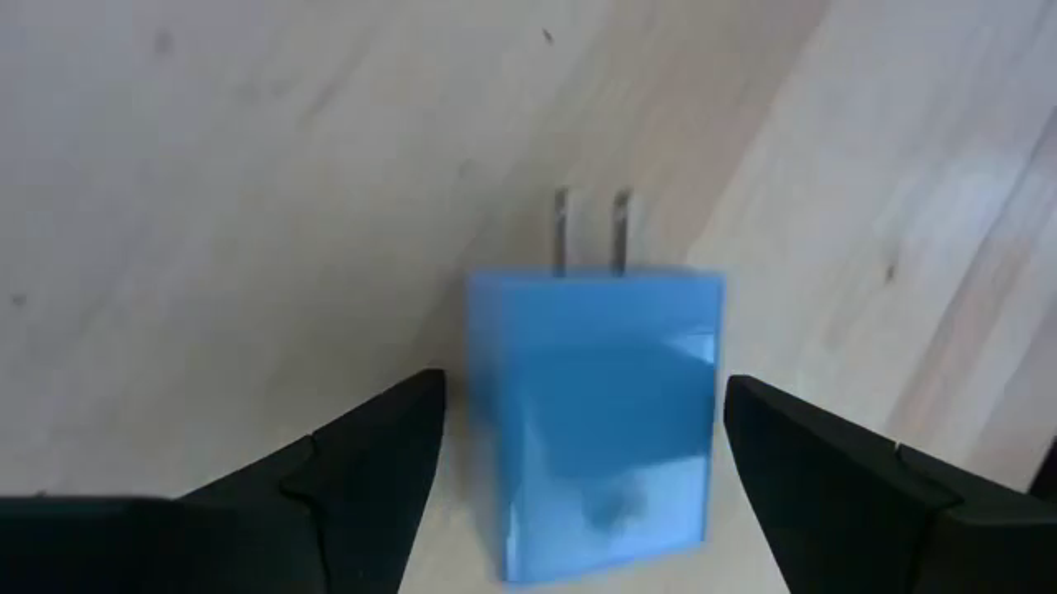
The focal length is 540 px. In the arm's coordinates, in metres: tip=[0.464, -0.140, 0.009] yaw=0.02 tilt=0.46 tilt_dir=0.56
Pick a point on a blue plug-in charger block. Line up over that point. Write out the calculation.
Blue plug-in charger block: at (592, 344)
Spot straight below the gripper: (582, 395)
Error right in the picture ~ -0.005 m
Error up in the picture ~ 0.013 m
Picture right, in the arm's axes = (cos(yaw), sin(yaw)) = (cos(0.02), sin(0.02)) = (1.000, 0.020)
Picture up, in the arm's axes = (-sin(yaw), cos(yaw)) = (-0.020, 1.000)
Move = error right * picture right + error up * picture up = -0.005 * (1.000, 0.020) + 0.013 * (-0.020, 1.000) = (-0.005, 0.013) m
New position = tip + move = (0.464, -0.140) + (-0.005, 0.013) = (0.459, -0.127) m
Length of the move = sqrt((-0.005)**2 + 0.013**2) = 0.014 m
Lined up already (within 0.02 m)? 0.014 < 0.02, so yes
